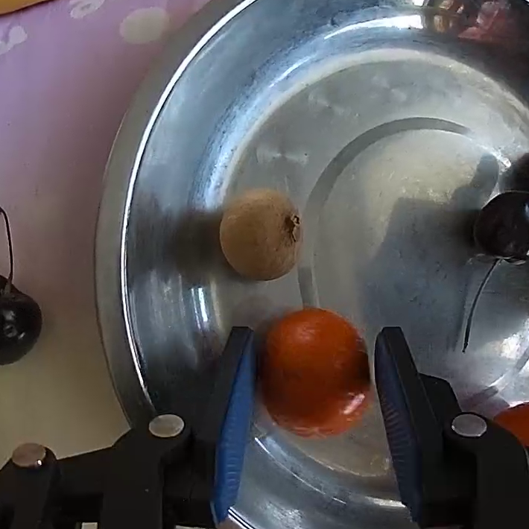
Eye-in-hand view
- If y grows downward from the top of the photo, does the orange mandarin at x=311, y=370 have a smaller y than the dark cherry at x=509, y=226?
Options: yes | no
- no
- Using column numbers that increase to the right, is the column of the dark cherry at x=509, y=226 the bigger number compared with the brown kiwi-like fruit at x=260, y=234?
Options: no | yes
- yes
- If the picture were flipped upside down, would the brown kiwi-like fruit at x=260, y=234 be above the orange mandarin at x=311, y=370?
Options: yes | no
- no
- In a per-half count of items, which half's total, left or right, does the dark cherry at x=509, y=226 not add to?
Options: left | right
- left
